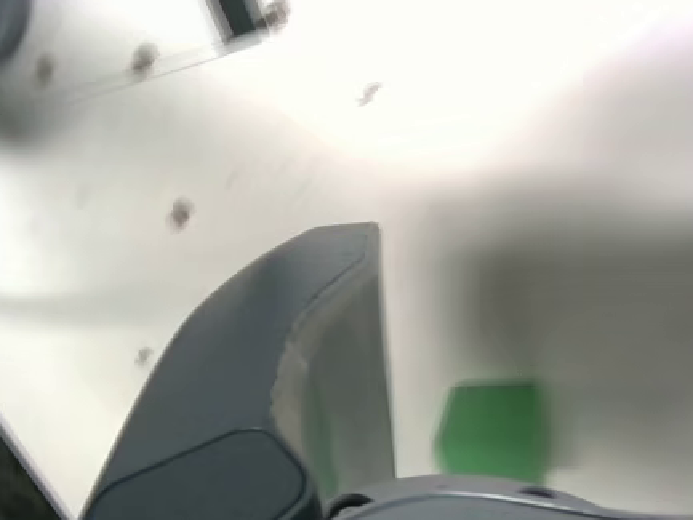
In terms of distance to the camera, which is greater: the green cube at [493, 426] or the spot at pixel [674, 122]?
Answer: The green cube at [493, 426].
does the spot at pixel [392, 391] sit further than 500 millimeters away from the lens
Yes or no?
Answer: No.
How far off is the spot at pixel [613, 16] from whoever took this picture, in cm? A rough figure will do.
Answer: 19 centimeters.
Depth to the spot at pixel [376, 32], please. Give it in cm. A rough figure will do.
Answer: 22 centimeters.
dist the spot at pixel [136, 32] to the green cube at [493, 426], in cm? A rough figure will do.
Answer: 21 centimeters.
